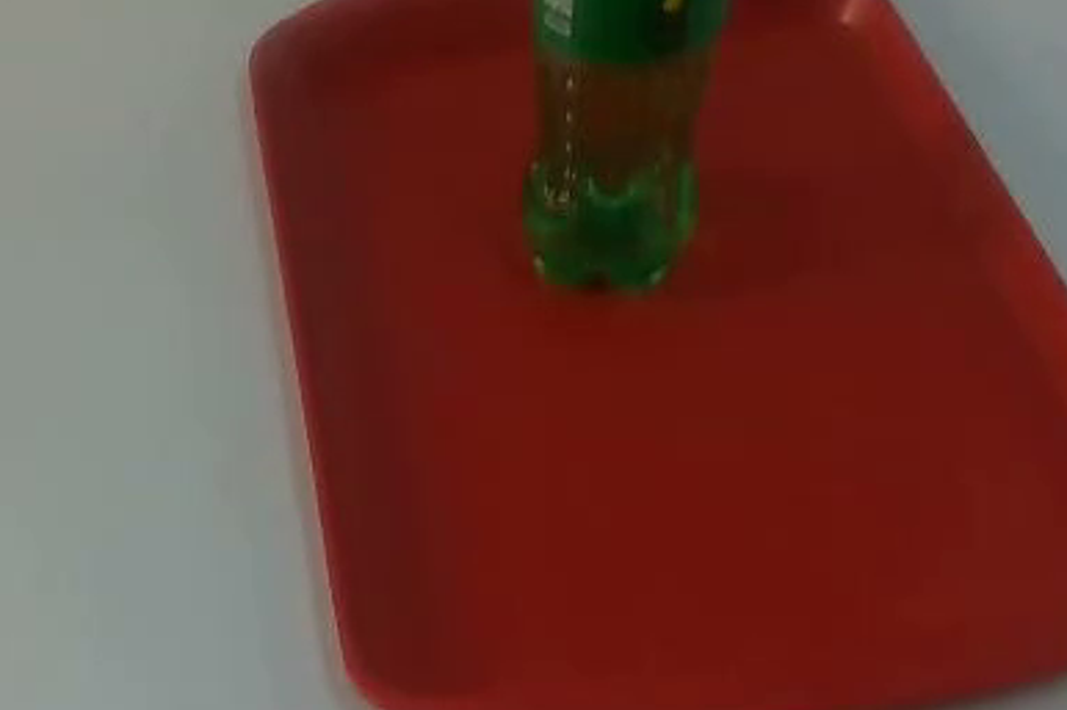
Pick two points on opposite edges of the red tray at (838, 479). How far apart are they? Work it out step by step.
True span ≈ 25.6 cm
Edges: (303, 391), (1054, 271)
Span in the image = sqrt((1054 - 303)^2 + (391 - 271)^2) = 761 px
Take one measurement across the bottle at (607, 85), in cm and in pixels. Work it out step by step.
True span ≈ 5.1 cm
Edges: (541, 83), (704, 89)
Span in the image = sqrt((704 - 541)^2 + (89 - 83)^2) = 163 px
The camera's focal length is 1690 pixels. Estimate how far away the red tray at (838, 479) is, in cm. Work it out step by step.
Distance = focal length * true span / span in the image = 1690 * 25.6 / 761 = 56.9 cm
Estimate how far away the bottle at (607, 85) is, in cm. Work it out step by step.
Distance = focal length * true span / span in the image = 1690 * 5.1 / 163 = 52.9 cm
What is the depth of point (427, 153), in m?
0.64
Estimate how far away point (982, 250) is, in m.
0.59
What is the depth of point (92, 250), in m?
0.61
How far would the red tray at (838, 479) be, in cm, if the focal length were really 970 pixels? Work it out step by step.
Distance = focal length * true span / span in the image = 970 * 25.6 / 761 = 32.6 cm
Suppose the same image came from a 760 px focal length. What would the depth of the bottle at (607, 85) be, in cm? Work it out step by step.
Distance = focal length * true span / span in the image = 760 * 5.1 / 163 = 23.8 cm
